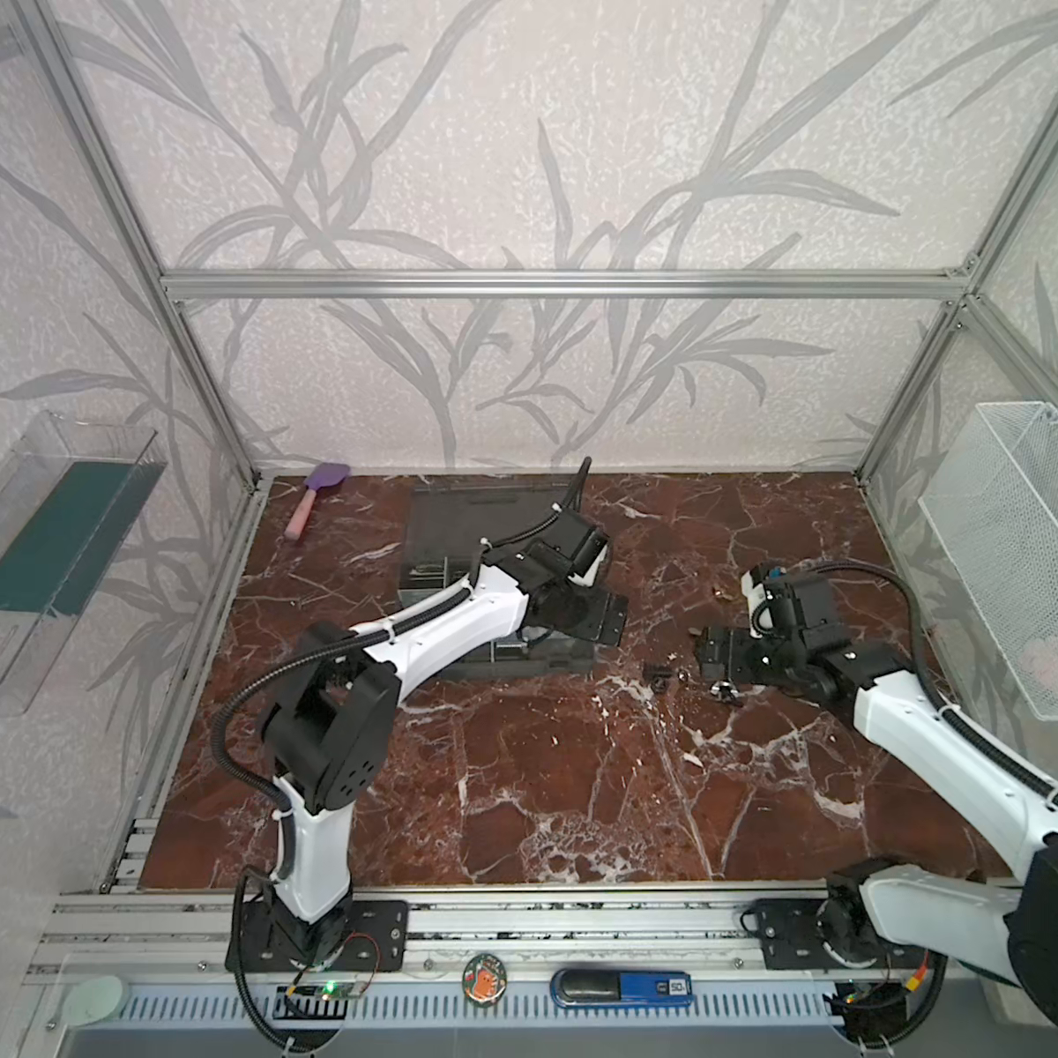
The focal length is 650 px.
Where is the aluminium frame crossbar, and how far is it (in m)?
(898, 286), 0.965 m
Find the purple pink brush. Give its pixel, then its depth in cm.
(328, 473), 125.5 cm
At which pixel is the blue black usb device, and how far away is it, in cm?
(578, 986), 67.3 cm
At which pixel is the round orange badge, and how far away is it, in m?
(486, 976), 0.722 m
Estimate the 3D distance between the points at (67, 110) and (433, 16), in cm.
44.8
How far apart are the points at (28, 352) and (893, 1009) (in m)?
1.221
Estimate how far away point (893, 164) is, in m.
0.866
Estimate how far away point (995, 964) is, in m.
0.494
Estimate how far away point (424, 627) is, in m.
0.554
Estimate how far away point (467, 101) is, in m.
0.804
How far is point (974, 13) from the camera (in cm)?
74.0
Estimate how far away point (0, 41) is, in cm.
70.2
